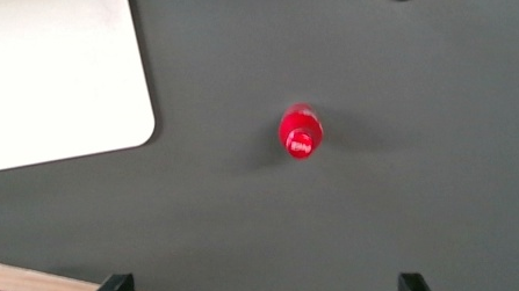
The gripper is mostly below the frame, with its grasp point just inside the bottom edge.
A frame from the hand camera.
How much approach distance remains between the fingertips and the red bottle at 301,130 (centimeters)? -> 30.8 cm
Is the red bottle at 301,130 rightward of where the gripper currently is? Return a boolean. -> true
